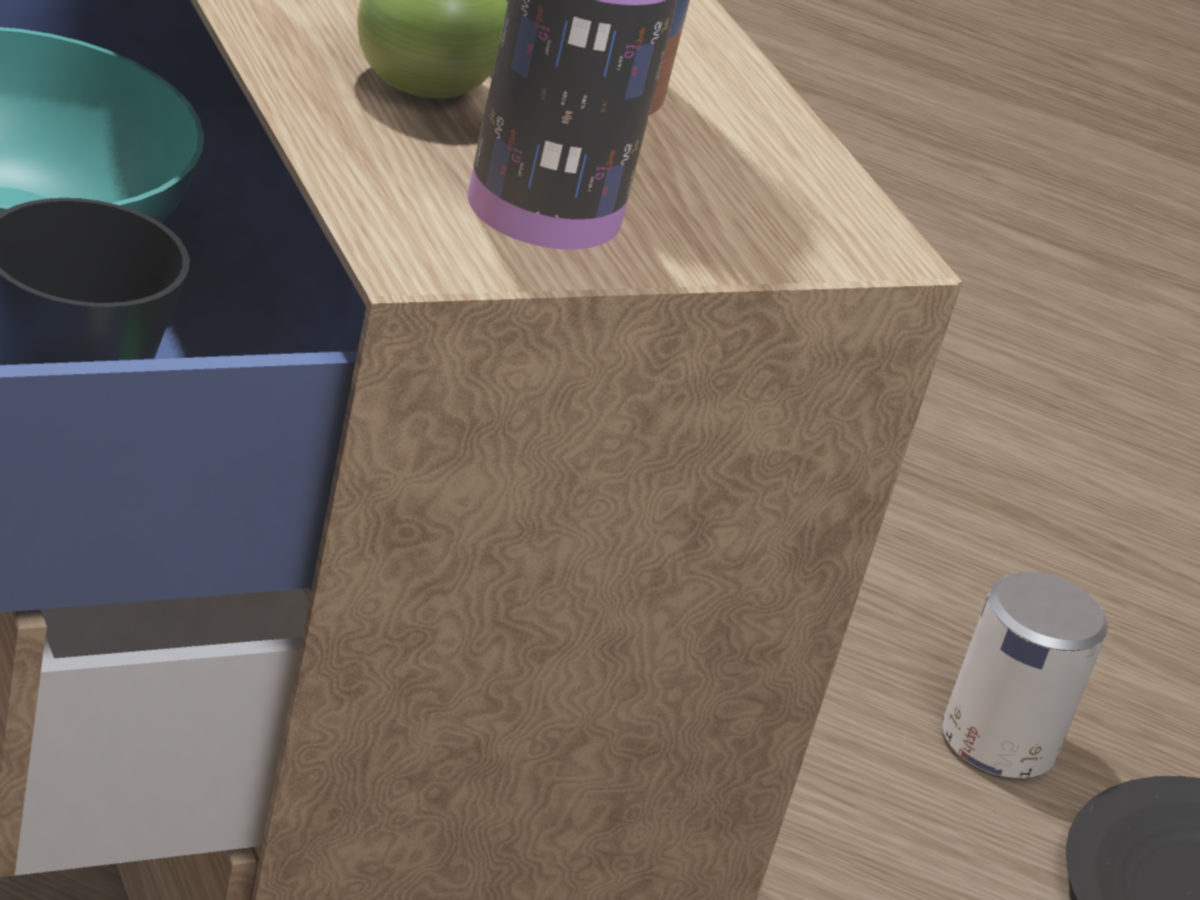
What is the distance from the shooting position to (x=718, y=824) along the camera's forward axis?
54.01 inches

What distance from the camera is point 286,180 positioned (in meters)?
1.468

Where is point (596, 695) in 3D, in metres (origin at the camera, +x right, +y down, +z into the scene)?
(-0.002, 0.114, 1.282)

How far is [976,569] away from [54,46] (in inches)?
30.00

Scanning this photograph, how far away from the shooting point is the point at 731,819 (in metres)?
1.373

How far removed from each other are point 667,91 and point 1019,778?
1.869 ft

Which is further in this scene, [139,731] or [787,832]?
[787,832]

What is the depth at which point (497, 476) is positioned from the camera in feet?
3.862

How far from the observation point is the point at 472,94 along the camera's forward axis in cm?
126.6

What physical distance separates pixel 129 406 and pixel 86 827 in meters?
0.228

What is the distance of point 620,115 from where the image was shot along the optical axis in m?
1.136

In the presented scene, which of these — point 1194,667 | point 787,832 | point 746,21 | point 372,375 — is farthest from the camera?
point 746,21

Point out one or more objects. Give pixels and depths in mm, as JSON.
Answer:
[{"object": "can", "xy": [1024, 675], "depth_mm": 1638}]

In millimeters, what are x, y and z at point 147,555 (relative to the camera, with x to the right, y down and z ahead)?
(-188, 44, 1142)

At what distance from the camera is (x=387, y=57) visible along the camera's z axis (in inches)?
48.13

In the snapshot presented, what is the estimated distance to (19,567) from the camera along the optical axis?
1.120 m

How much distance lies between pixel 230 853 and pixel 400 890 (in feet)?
0.289

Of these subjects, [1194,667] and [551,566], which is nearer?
[551,566]
